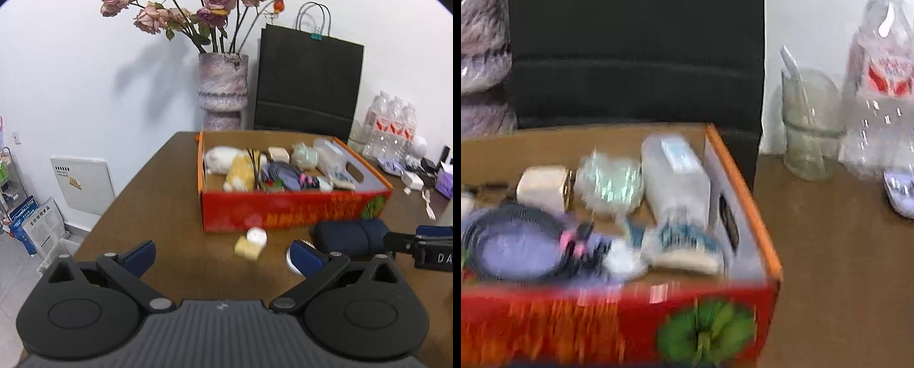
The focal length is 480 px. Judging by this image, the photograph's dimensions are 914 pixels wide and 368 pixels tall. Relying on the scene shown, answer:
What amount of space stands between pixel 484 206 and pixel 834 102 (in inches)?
15.32

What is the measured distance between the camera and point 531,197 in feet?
1.339

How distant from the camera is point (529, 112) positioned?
484 mm

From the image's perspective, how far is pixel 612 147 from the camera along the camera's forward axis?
0.442 metres

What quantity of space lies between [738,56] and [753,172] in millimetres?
117

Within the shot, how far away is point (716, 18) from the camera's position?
0.420m

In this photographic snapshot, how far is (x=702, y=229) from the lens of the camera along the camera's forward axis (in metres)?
0.389

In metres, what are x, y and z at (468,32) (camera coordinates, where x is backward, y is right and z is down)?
(-0.451, -0.221, -0.170)

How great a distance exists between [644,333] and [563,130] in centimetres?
24.1

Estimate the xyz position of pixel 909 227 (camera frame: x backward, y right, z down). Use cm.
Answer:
(-44.9, 22.8, 3.5)

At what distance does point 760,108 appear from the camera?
1.471ft

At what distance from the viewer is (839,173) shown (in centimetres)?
54.4

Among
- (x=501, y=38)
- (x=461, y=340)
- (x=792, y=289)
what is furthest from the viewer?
(x=501, y=38)

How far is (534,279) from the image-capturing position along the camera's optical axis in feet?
1.062

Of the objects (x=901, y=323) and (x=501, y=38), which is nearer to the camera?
(x=901, y=323)

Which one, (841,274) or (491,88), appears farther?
(491,88)

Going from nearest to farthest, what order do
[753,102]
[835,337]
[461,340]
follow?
[461,340] → [835,337] → [753,102]

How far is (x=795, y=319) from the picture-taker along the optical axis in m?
0.327

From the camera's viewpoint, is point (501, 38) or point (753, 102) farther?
point (501, 38)

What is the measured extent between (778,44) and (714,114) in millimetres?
146

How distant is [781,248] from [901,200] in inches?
6.52

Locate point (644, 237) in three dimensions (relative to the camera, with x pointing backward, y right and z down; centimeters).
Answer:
(-36.1, -3.2, 4.1)

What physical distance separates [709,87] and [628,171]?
116 mm
